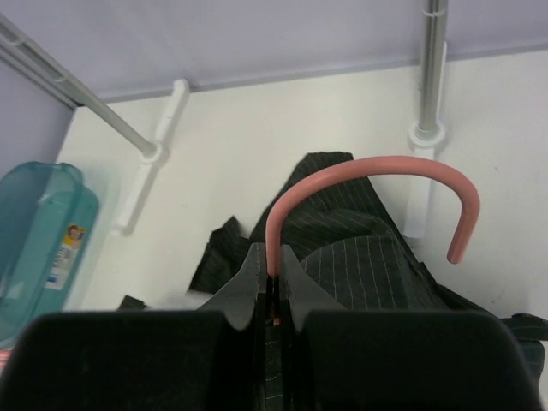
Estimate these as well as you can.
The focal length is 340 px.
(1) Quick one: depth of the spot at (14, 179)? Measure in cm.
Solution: Approximately 73.1 cm
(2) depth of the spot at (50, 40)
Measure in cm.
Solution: Approximately 69.9 cm
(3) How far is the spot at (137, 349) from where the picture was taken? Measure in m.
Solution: Approximately 0.032 m
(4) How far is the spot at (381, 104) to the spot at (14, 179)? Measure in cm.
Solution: Approximately 78.9 cm
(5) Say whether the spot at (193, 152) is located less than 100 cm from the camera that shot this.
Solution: Yes
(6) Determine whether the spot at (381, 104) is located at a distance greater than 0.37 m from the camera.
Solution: Yes
